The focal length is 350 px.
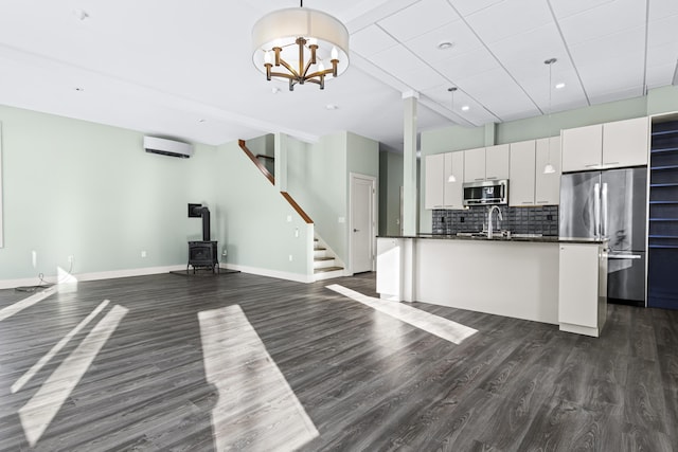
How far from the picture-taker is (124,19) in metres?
3.32

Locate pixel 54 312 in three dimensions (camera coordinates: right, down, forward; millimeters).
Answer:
(-3459, 1056, 4238)

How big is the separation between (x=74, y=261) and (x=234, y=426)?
20.8ft

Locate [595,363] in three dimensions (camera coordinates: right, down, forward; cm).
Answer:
(201, 108, 273)

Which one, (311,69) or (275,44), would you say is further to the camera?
(311,69)

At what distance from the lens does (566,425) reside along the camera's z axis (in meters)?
1.90

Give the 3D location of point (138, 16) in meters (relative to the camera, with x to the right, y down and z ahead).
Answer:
(-1.89, -1.97, 3.27)

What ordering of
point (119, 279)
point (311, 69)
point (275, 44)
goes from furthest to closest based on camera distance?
point (119, 279) > point (311, 69) > point (275, 44)

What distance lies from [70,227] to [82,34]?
4.20 metres

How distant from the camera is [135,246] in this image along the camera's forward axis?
7.32m

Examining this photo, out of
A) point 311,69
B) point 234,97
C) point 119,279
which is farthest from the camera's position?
point 119,279

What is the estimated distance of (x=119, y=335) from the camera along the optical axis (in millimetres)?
3422

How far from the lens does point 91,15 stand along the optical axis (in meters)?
3.27

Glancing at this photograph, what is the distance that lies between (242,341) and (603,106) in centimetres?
623

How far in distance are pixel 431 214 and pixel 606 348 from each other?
4363 mm

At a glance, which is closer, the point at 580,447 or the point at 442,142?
the point at 580,447

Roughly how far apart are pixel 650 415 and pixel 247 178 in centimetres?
741

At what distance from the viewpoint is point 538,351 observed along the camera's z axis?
2990 mm

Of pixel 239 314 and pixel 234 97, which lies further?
pixel 234 97

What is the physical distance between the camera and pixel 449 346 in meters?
3.10

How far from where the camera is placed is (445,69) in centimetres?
426

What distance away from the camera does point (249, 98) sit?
5484mm

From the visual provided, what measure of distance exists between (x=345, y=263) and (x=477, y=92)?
4.07m
